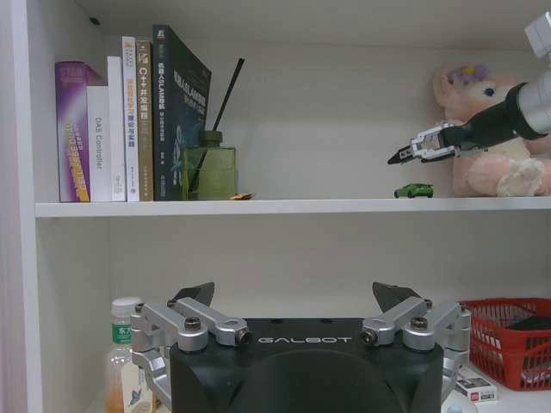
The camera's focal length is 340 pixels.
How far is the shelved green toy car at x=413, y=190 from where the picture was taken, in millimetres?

555

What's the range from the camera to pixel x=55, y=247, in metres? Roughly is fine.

0.48

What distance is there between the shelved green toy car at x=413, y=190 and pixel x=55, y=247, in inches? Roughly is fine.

22

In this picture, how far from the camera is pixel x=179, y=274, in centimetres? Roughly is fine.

69

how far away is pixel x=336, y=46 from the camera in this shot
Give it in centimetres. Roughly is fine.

70

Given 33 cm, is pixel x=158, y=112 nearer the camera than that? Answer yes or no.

no

